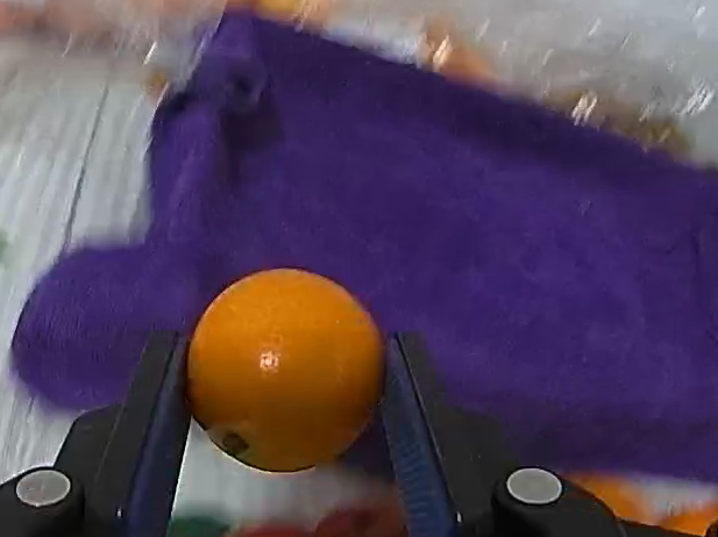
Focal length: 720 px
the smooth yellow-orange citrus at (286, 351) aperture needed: 1.2 inches
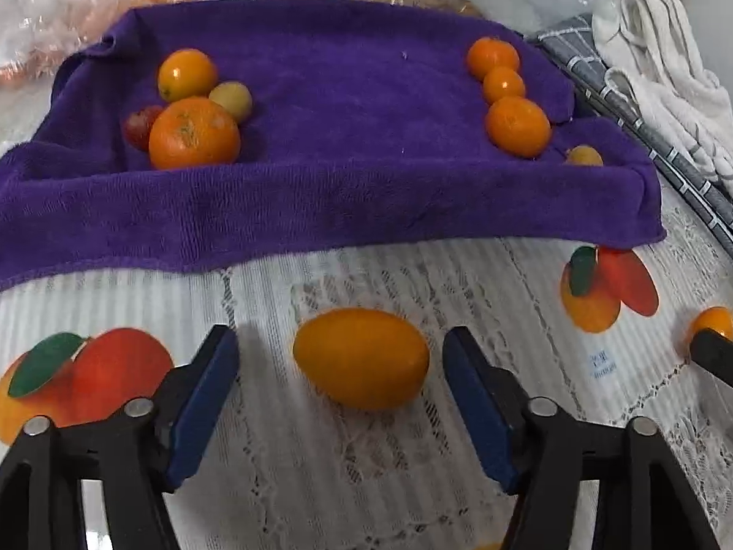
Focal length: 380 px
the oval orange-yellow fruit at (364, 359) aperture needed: 1.6 inches
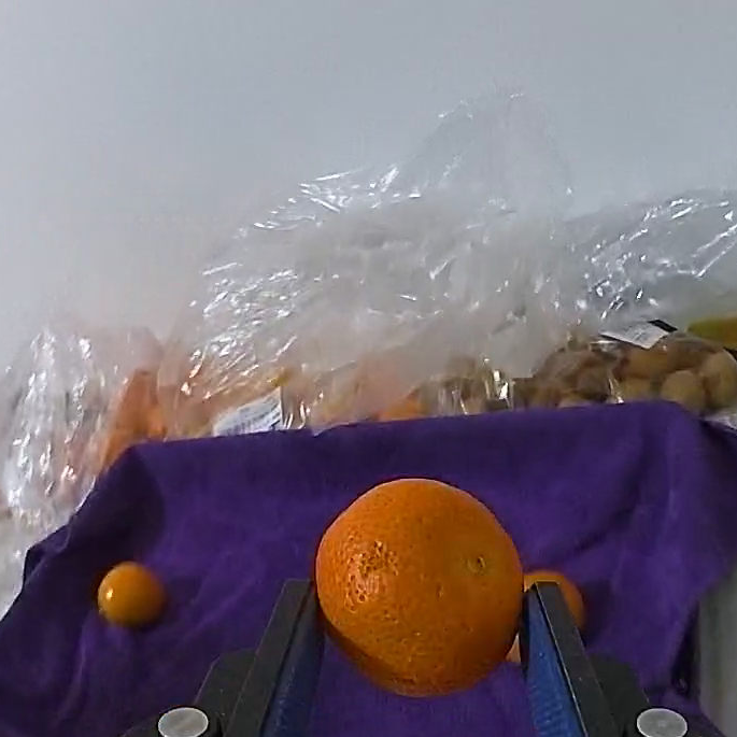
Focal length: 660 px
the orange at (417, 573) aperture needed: 1.4 inches
